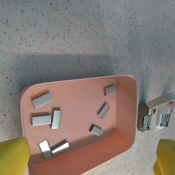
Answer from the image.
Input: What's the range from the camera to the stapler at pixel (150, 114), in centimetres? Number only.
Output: 32.9
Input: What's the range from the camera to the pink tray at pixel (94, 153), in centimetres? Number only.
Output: 25.0
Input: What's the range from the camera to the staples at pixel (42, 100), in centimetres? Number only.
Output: 20.6
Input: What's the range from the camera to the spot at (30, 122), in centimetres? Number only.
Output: 20.3
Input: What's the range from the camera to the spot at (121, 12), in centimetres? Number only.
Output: 27.4
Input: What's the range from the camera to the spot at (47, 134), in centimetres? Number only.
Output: 21.9
